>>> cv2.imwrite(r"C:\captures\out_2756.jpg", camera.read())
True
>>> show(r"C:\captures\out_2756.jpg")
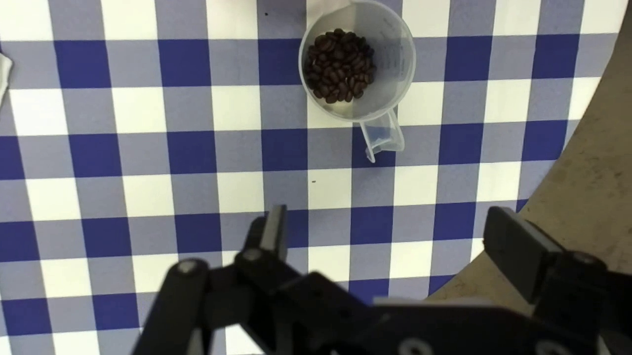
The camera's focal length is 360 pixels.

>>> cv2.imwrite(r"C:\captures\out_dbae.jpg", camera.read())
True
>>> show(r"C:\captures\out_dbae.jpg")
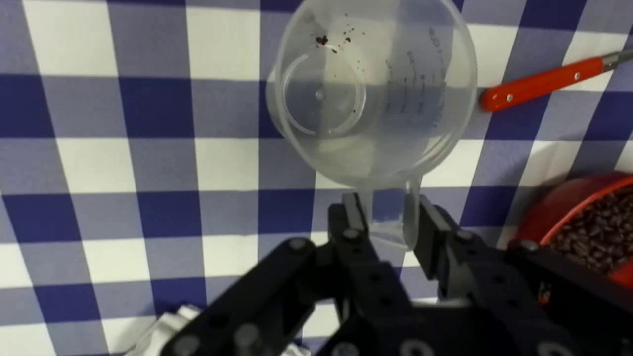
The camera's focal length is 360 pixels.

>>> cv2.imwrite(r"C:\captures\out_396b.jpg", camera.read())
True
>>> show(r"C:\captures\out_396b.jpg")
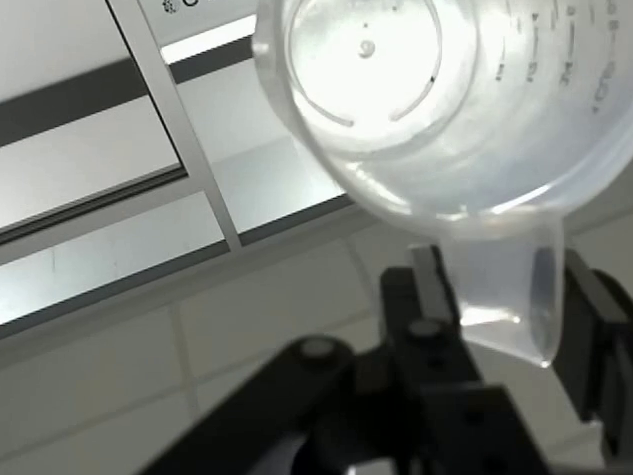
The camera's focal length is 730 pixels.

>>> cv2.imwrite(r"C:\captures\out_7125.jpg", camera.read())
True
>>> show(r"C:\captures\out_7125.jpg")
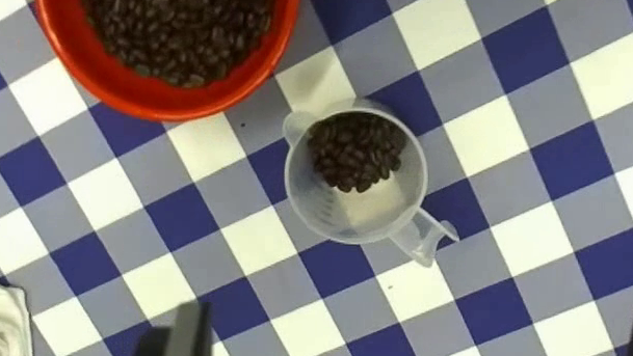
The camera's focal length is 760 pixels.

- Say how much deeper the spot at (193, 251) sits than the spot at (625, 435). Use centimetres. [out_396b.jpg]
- 304 centimetres.
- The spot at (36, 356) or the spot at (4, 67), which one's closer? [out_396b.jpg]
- The spot at (4, 67).
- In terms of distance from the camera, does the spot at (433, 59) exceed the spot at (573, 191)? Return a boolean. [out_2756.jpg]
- False
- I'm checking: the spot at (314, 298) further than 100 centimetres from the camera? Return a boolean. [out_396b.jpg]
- True
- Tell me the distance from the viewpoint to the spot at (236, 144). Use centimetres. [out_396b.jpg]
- 299 centimetres.
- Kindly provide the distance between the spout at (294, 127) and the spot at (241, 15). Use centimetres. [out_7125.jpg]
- 8 centimetres.
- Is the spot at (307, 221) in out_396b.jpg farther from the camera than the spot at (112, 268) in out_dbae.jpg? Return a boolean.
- True
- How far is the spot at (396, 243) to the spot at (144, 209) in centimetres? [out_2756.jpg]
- 25 centimetres.
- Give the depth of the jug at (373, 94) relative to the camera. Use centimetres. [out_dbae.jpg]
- 22 centimetres.
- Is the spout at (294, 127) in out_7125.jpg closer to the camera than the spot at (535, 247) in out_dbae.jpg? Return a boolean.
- False
